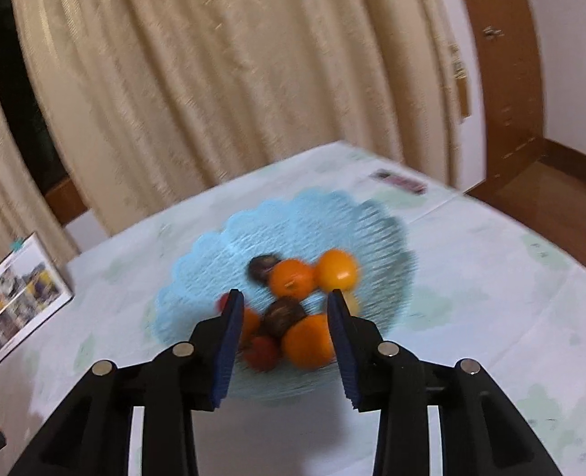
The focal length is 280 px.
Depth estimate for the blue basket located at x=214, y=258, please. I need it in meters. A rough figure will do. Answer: The camera is 0.28 m from the blue basket located at x=214, y=258.
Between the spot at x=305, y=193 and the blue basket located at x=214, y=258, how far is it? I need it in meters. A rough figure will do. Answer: Roughly 0.12 m in a straight line.
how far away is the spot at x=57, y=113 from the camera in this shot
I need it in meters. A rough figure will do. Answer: 0.44 m from the camera.
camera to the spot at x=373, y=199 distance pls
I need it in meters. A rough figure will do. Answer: That's 0.35 m.
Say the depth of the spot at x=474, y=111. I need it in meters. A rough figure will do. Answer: I'd say 1.01 m.
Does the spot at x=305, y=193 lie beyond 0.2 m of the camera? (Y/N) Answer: Y
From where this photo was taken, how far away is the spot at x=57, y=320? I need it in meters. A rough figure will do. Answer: It's roughly 0.34 m from the lens.
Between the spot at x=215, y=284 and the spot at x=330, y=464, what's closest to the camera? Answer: The spot at x=330, y=464 is nearer.
